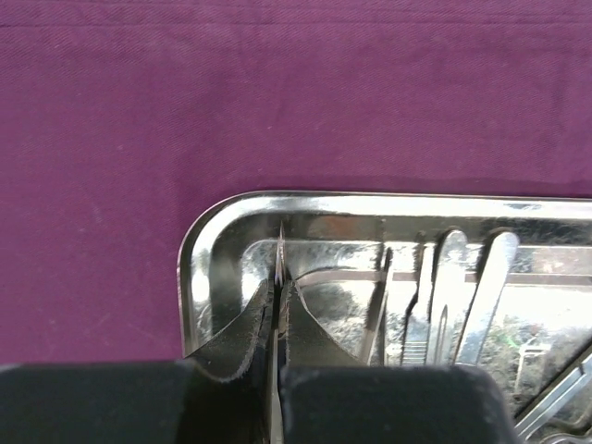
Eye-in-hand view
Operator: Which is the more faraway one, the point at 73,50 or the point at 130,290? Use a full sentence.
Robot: Given the point at 73,50 and the point at 130,290, the farther one from the lens is the point at 130,290.
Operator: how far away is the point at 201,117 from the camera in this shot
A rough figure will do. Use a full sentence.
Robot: The point at 201,117 has a depth from the camera of 0.13 meters.
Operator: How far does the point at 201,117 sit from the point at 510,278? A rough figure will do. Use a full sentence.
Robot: The distance separating the point at 510,278 and the point at 201,117 is roughly 0.14 meters.
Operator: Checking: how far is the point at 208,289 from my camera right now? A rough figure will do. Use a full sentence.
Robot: From where the picture was taken, the point at 208,289 is about 0.15 meters away.
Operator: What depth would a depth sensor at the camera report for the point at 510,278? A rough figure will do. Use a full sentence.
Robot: Seen from the camera, the point at 510,278 lies at a depth of 0.15 meters.
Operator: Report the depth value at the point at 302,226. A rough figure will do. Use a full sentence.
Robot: Looking through the camera, the point at 302,226 is about 0.14 meters away.
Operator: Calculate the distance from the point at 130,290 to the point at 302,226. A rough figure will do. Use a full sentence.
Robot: The 3D distance between the point at 130,290 and the point at 302,226 comes to 0.08 meters.
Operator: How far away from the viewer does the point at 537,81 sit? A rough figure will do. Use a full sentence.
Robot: The point at 537,81 lies at roughly 0.13 meters from the camera.
